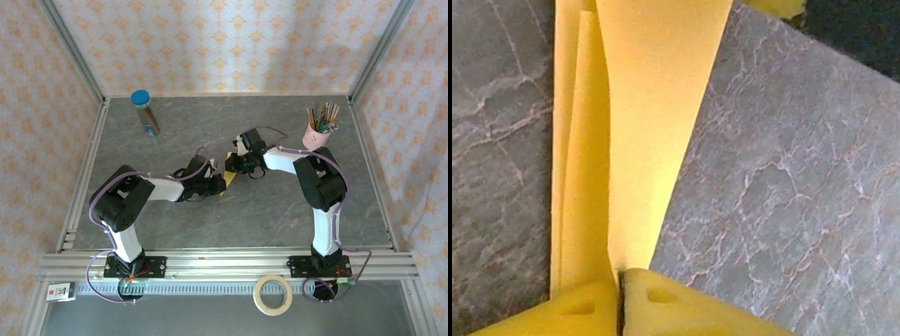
> Gripper pointing at the long narrow folded strip at x=647, y=99 with under 2 in of offset from its axis?
A) Yes B) No
A)
> Would a 0.5 in advance of the TCP along its approach vector fall short of the long narrow folded strip at x=647, y=99?
A) Yes B) No
A)
